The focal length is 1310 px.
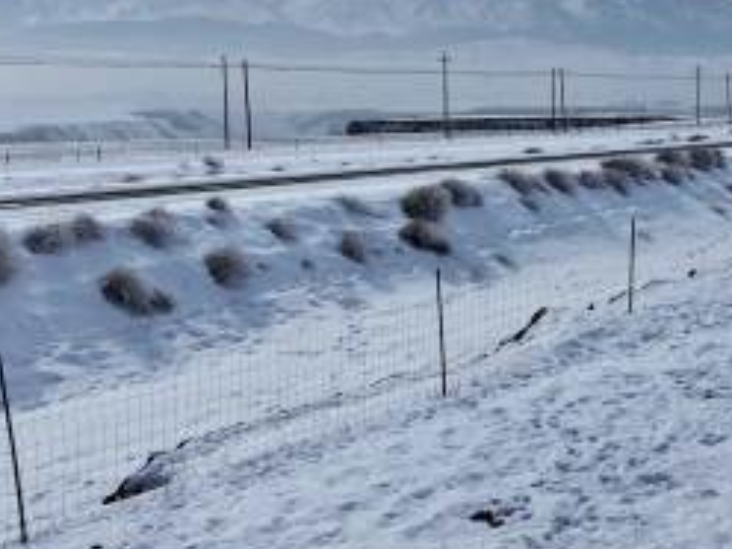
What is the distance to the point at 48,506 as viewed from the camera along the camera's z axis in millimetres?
16002

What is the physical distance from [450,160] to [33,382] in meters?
34.6

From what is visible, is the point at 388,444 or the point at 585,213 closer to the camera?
the point at 388,444

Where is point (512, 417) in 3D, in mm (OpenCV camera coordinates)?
(1761, 1704, 15836)

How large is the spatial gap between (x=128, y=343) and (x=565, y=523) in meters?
15.7

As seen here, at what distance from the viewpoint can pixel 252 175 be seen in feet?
157

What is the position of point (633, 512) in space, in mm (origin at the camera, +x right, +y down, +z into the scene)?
(2489, 2198, 12276)

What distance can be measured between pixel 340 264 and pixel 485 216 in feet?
27.0

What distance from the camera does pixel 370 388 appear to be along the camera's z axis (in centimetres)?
2113

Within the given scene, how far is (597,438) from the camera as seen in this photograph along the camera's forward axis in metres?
14.8

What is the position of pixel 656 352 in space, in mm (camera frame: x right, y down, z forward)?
(4356, 1167, 19559)

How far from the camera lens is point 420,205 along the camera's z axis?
3826cm

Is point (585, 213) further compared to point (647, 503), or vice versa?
point (585, 213)

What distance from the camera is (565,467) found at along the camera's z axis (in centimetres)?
1372

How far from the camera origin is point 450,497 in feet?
42.4

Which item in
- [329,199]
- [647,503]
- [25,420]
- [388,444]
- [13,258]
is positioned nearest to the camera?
[647,503]

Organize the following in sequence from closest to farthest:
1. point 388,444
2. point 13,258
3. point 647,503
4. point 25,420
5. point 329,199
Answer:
point 647,503
point 388,444
point 25,420
point 13,258
point 329,199

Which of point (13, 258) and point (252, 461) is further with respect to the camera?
point (13, 258)

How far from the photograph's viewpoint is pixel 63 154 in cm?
7774

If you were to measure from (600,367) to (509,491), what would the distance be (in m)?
5.98

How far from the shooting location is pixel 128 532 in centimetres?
1269

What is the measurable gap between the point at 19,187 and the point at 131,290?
17012 millimetres

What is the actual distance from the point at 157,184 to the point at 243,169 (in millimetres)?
9324
